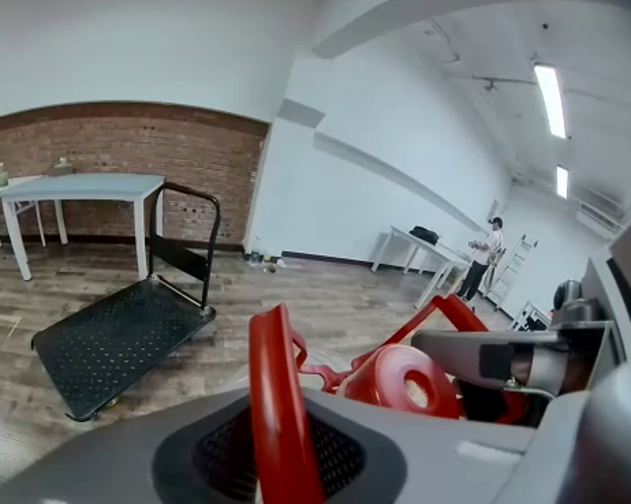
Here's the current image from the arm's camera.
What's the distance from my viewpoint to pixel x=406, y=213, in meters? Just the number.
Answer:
3.231
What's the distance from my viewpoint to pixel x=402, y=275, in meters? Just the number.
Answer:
3.678
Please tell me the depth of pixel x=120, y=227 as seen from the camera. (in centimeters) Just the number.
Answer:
152.3
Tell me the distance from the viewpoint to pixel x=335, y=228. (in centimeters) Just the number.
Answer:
275.0
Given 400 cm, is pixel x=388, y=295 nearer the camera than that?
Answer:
yes
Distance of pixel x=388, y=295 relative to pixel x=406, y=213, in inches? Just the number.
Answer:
54.5
